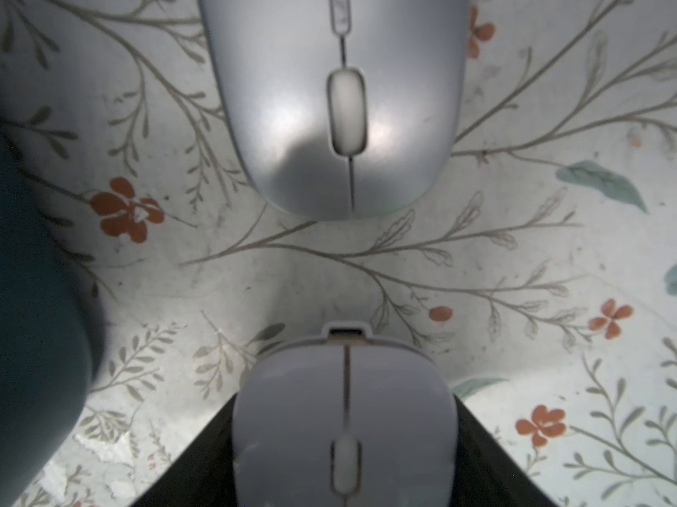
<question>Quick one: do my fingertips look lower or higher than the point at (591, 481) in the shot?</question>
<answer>In the shot, the fingertips appear higher than the point at (591, 481).</answer>
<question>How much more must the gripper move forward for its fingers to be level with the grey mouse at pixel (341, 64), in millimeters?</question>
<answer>That'd be 6 millimeters.</answer>
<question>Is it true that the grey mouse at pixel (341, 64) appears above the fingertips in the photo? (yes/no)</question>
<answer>Yes.</answer>
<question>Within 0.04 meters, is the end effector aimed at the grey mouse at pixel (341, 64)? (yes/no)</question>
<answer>No.</answer>
